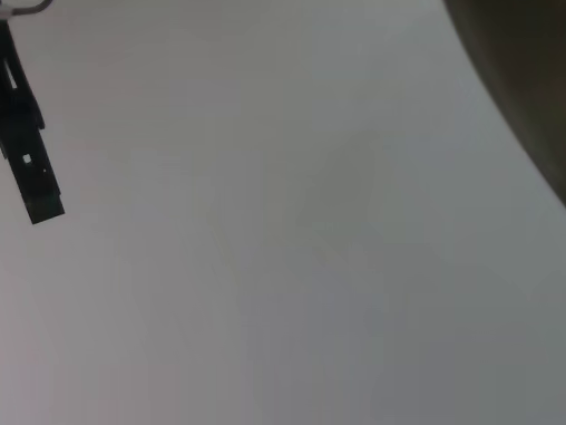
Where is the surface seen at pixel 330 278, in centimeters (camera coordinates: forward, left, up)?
(47.8, -3.3, -4.6)

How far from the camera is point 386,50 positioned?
50.9 cm

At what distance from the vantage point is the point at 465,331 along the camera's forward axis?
18.26 inches

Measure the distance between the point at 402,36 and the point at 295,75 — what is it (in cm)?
8.6

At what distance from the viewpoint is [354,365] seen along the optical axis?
46.4cm

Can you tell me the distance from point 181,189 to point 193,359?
4.82 inches

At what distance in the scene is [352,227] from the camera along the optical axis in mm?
484

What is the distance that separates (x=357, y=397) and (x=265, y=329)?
0.253 ft

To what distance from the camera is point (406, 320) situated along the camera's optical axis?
1.536ft

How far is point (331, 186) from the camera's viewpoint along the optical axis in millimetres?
491

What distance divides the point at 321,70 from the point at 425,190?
119 millimetres

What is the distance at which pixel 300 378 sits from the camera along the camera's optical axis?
1.527ft

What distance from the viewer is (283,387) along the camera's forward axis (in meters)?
0.465

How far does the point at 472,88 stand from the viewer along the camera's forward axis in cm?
49.9

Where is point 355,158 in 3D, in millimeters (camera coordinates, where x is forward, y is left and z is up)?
(493, -53, 39)

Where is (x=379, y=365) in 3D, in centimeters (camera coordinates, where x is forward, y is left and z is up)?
(46.3, -6.6, -10.4)

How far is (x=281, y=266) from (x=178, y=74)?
0.545 ft

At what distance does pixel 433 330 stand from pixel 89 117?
11.63 inches
